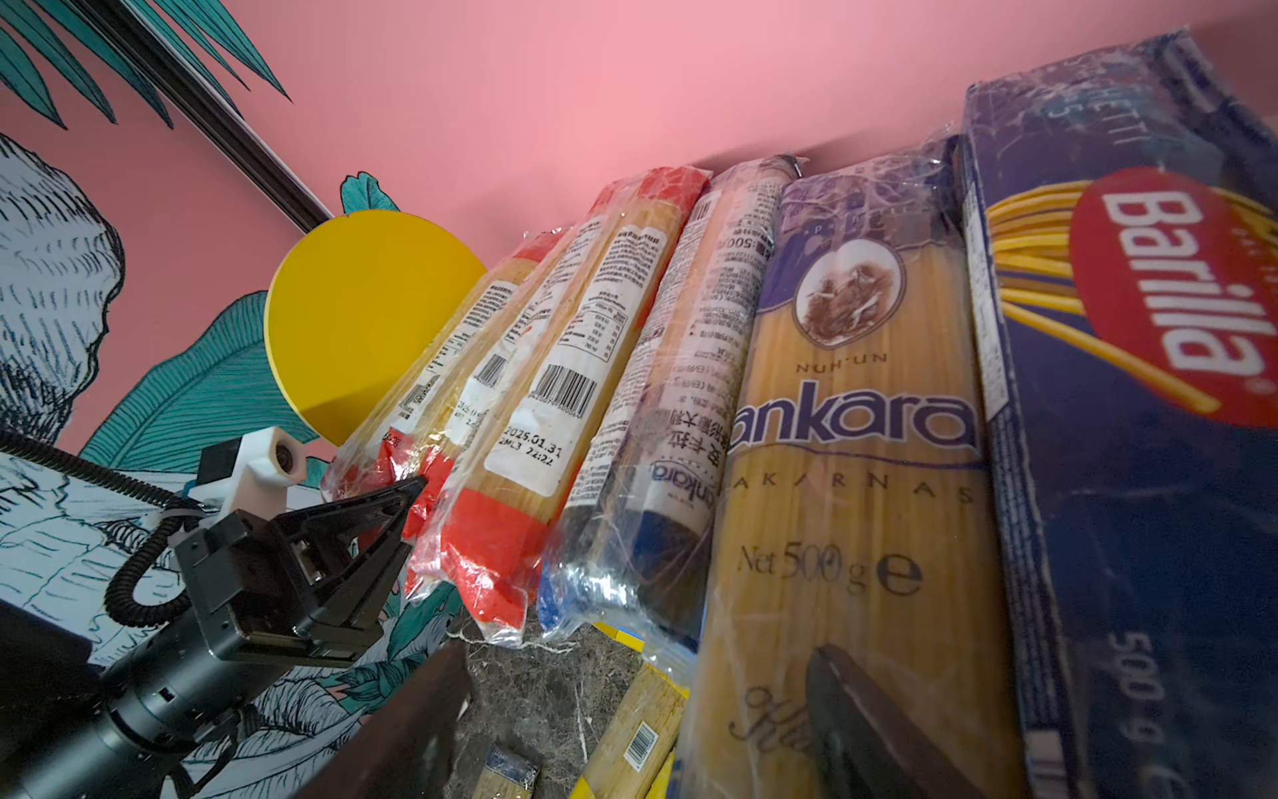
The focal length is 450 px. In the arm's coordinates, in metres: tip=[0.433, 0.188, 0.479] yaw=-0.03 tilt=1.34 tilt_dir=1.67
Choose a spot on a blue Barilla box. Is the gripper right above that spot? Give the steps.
Blue Barilla box: at (1140, 347)
Where the gripper would land: (682, 705)
Gap right in the image ≈ 0.118 m
Gap up in the image ≈ 0.044 m
Image right, in the arm's axes = (cos(yaw), sin(yaw)) = (cos(-0.03), sin(-0.03)) = (1.000, -0.030)
Image up, in the arm's axes = (-sin(yaw), cos(yaw)) = (0.030, 1.000)
Move = gap right × image right + gap up × image up = 0.118 × (1.000, -0.030) + 0.044 × (0.030, 1.000) = (0.119, 0.040) m
Goal = tip + move = (0.433, 0.188) + (0.119, 0.040) = (0.552, 0.228) m
Distance to move = √(0.119² + 0.040²) = 0.126 m
Lined up (within 0.02 m)? 0.126 ≥ 0.02, so no
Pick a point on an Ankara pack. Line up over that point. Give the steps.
Ankara pack: at (857, 428)
Where the gripper would land: (682, 705)
Gap right in the image ≈ 0.062 m
Gap up in the image ≈ 0.058 m
Image right, in the arm's axes = (cos(yaw), sin(yaw)) = (cos(-0.03), sin(-0.03)) = (1.000, -0.030)
Image up, in the arm's axes = (-sin(yaw), cos(yaw)) = (0.030, 1.000)
Move = gap right × image right + gap up × image up = 0.062 × (1.000, -0.030) + 0.058 × (0.030, 1.000) = (0.064, 0.056) m
Goal = tip + move = (0.433, 0.188) + (0.064, 0.056) = (0.497, 0.244) m
Distance to move = √(0.064² + 0.056²) = 0.085 m
Lined up before the move (within 0.02 m)? 0.085 ≥ 0.02, so no
